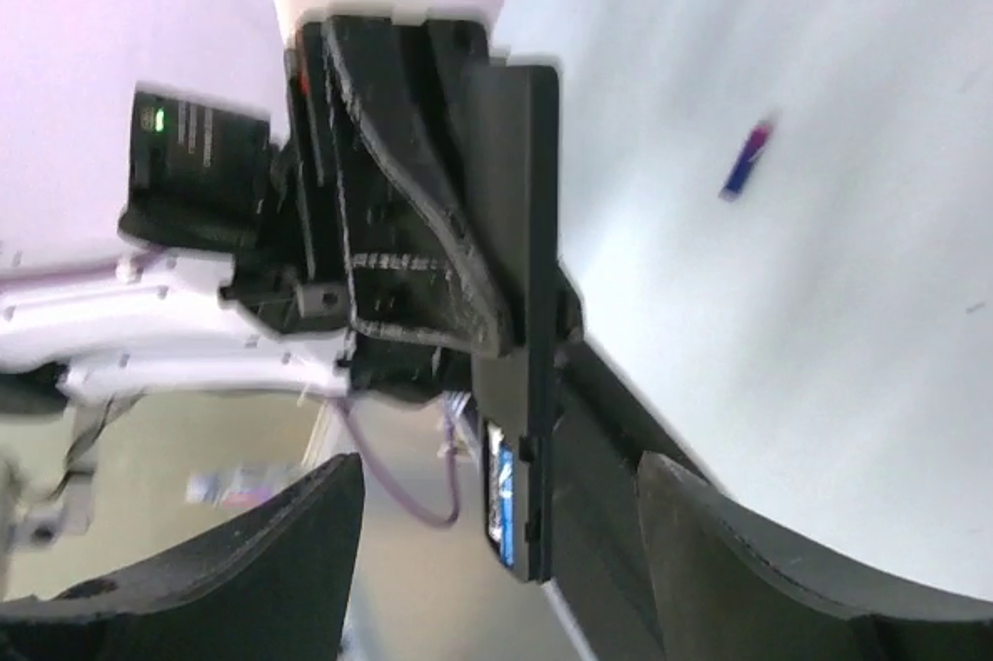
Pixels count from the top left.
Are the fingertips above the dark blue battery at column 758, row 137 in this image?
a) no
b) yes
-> a
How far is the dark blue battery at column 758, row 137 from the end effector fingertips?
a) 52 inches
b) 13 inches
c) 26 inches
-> b
